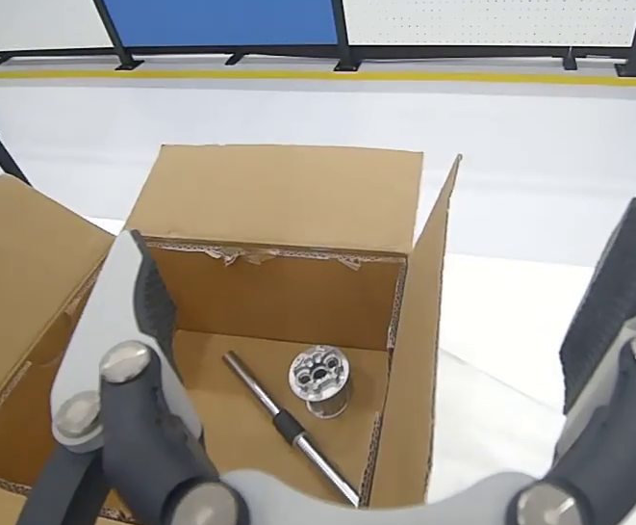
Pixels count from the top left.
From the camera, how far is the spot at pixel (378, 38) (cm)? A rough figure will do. The range from the camera to the spot at pixel (378, 38) is 222 cm.
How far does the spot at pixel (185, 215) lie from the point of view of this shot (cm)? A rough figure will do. The spot at pixel (185, 215) has a depth from the camera of 48 cm.
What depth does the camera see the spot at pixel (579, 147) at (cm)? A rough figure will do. The estimated depth of the spot at pixel (579, 147) from the camera is 160 cm.
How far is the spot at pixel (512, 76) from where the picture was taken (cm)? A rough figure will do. The range from the camera to the spot at pixel (512, 76) is 207 cm.
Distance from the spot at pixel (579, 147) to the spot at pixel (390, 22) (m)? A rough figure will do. From the spot at pixel (390, 22) to the spot at pixel (579, 147) it is 1.13 m.
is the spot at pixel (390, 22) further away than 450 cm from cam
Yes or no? no
